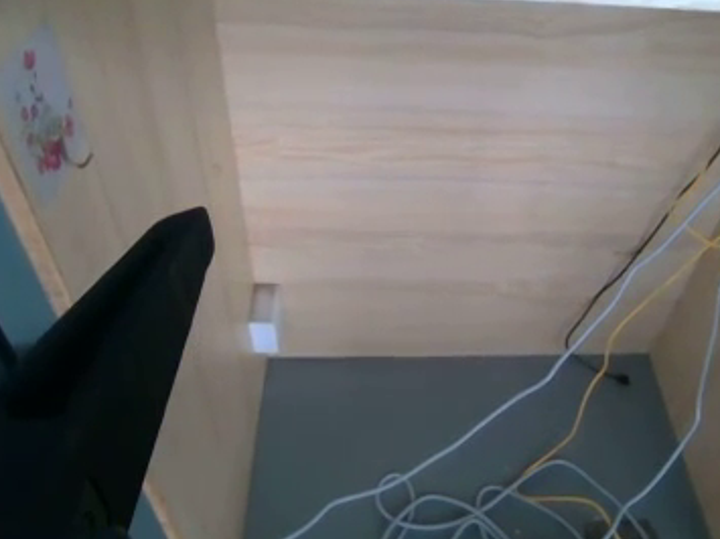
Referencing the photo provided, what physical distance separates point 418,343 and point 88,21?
0.888 metres

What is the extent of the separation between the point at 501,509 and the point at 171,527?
1.931ft

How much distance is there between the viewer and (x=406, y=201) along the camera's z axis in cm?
99.7

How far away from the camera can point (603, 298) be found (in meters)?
1.145

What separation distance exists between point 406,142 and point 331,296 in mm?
332

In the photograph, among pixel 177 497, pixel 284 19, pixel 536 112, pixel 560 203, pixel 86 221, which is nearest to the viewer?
pixel 86 221

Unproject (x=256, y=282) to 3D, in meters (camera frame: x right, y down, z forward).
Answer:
(-0.161, 0.023, 1.118)

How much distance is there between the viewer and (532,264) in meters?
1.094

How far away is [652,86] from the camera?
0.849 meters

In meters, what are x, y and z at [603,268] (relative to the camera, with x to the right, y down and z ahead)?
(0.404, 0.000, 1.098)

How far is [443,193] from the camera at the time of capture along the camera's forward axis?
0.983 metres

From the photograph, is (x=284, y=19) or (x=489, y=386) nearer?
(x=284, y=19)

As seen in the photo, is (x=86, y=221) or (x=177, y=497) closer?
(x=86, y=221)

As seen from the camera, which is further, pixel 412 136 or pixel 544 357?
pixel 544 357

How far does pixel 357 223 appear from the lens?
1028mm

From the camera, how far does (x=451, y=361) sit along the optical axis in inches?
49.22

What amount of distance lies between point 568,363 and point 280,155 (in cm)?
66.7

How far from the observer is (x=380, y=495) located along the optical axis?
1107mm

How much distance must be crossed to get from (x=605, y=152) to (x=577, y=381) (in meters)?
0.475

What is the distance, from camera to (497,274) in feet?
3.643

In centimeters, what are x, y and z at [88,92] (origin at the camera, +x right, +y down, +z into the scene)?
(-17.1, -11.3, 45.3)

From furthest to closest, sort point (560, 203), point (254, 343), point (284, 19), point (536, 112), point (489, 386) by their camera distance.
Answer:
point (489, 386), point (254, 343), point (560, 203), point (536, 112), point (284, 19)

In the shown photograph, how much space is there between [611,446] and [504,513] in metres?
0.227
